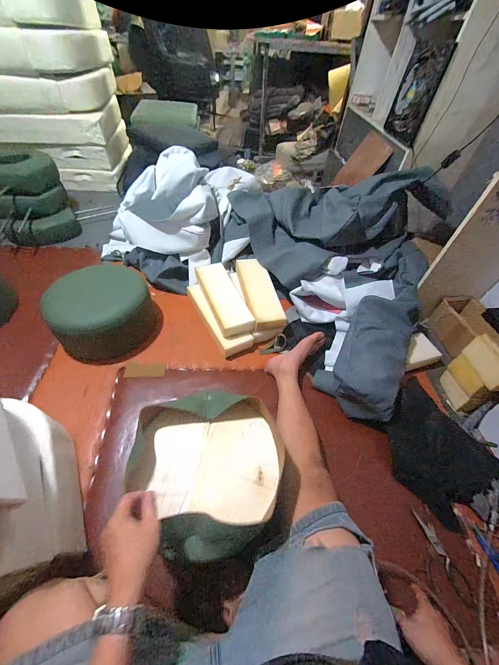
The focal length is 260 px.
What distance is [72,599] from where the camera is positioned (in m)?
0.41

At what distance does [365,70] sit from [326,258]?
118.5 centimetres

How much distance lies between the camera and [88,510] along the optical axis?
2.091ft

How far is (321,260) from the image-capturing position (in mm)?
999

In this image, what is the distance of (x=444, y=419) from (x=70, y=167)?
209.0cm

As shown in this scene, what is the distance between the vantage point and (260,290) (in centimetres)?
101.0

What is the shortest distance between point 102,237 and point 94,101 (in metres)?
0.70

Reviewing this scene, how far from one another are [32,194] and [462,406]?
1.90m

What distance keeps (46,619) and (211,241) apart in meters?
1.10

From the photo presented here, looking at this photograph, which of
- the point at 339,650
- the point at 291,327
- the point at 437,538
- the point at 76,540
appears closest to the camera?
the point at 339,650

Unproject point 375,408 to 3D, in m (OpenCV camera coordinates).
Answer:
(0.359, 0.218, 0.732)

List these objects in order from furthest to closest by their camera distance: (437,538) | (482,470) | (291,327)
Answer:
(291,327) > (482,470) > (437,538)

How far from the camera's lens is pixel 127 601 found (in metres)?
0.32

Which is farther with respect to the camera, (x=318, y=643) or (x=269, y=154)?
(x=269, y=154)

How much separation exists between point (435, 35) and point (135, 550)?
5.295 ft

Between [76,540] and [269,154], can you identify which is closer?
[76,540]

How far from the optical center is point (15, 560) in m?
0.41

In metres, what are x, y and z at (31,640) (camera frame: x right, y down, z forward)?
(-0.312, 0.440, 0.366)

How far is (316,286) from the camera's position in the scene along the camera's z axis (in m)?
1.00

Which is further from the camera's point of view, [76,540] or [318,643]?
[76,540]

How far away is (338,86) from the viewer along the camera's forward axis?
152.6cm

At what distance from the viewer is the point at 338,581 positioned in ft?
1.39

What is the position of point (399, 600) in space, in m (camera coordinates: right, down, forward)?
(0.360, 0.646, 0.616)
